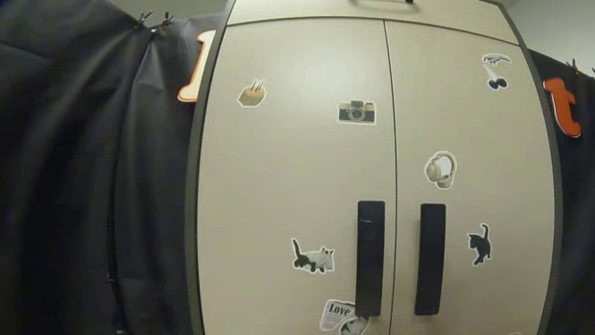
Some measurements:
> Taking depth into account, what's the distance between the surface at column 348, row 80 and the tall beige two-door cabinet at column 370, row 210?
about 19.4 centimeters
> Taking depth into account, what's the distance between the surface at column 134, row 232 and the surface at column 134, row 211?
about 6.2 centimeters
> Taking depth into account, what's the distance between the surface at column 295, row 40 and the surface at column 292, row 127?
about 15.8 centimeters
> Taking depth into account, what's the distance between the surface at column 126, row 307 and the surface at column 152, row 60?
about 84.9 centimeters
